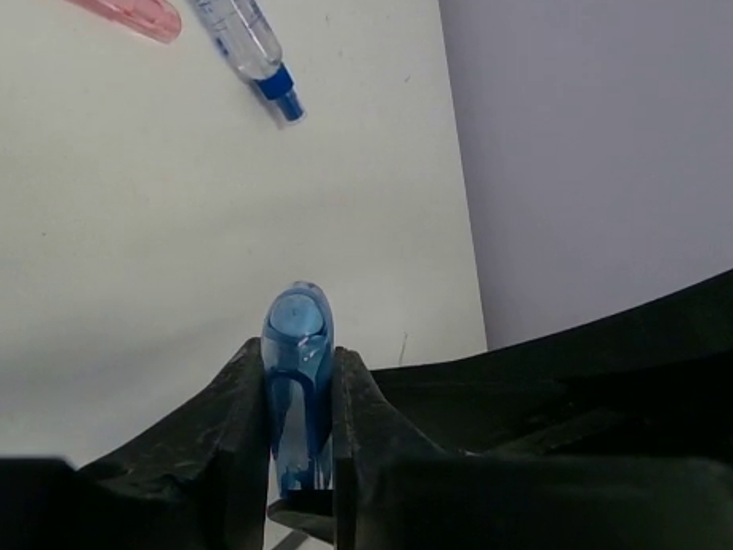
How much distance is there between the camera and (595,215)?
752 millimetres

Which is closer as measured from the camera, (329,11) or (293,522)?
(293,522)

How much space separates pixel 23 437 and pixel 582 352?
0.241 meters

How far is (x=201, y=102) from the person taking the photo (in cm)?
38.4

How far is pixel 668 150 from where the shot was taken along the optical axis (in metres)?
0.704

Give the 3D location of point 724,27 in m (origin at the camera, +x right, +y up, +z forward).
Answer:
(0.365, 0.253, 0.662)

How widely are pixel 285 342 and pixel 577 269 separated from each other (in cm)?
70.4

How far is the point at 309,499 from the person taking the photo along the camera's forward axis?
0.461ft

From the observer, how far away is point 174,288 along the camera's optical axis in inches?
13.87

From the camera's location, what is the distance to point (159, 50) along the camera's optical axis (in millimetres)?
358

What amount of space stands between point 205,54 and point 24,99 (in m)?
0.137

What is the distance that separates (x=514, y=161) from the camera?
0.786m

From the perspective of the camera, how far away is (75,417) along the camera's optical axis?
290 millimetres

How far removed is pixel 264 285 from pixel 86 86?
6.66 inches

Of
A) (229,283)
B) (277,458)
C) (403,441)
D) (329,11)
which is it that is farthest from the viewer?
(329,11)

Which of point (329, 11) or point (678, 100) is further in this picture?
point (678, 100)

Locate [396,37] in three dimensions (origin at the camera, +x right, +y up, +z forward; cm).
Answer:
(3.0, 24.1, 64.1)

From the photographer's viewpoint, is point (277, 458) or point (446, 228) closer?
point (277, 458)

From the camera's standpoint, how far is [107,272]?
313mm

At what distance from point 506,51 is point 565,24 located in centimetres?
7.1

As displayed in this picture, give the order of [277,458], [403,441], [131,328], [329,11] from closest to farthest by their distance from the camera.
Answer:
[403,441] < [277,458] < [131,328] < [329,11]

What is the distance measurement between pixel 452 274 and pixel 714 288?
574mm

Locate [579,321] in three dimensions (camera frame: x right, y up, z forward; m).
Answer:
(0.260, -0.058, 0.782)
